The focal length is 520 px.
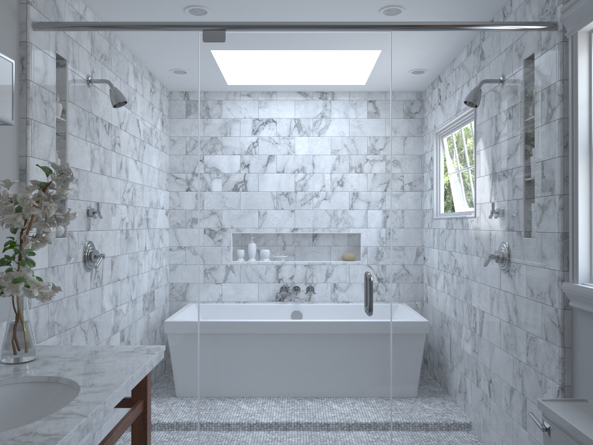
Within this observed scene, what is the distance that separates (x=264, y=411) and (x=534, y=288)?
271cm

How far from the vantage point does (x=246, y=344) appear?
5.25 meters

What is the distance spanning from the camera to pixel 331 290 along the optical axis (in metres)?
6.18

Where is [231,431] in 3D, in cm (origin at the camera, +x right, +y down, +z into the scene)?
(-58, 185, 464)

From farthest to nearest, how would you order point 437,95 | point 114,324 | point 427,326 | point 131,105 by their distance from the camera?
point 437,95 → point 131,105 → point 427,326 → point 114,324

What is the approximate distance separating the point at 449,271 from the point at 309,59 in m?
3.56

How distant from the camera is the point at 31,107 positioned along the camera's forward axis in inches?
88.1

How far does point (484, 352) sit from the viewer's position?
16.3 feet

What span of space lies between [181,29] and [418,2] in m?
1.30

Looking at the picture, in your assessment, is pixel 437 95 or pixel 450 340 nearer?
pixel 450 340

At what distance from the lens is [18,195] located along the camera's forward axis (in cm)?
177

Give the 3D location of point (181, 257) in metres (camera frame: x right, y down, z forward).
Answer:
(-1.42, 0.43, 6.45)

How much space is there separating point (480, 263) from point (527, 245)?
52 cm

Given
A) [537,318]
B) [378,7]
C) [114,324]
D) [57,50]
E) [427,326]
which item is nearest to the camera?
[378,7]

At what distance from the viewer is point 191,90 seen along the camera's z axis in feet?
24.2

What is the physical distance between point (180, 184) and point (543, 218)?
433 cm

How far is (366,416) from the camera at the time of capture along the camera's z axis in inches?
188

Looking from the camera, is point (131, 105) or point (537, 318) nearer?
point (537, 318)

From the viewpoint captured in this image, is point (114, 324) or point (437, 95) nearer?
point (114, 324)

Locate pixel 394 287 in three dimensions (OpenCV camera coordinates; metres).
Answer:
(1.17, 0.78, 6.28)

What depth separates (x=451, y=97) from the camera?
6695mm

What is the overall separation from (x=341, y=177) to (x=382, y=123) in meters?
1.05

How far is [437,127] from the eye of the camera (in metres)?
6.85
